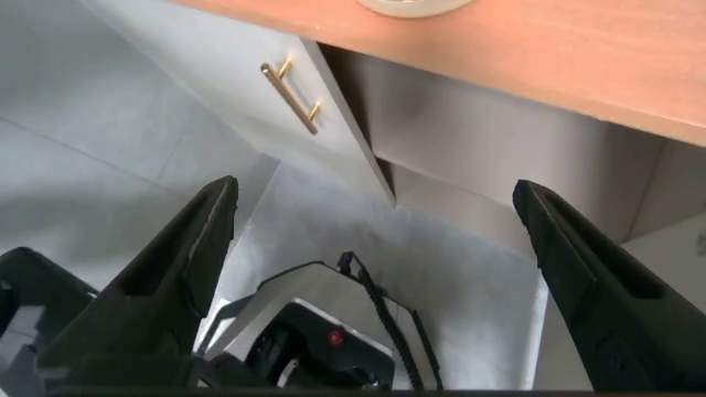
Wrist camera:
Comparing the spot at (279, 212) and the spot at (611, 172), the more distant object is the spot at (279, 212).
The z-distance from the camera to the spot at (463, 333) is 92.2 centimeters.
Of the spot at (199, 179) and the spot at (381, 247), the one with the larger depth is the spot at (381, 247).
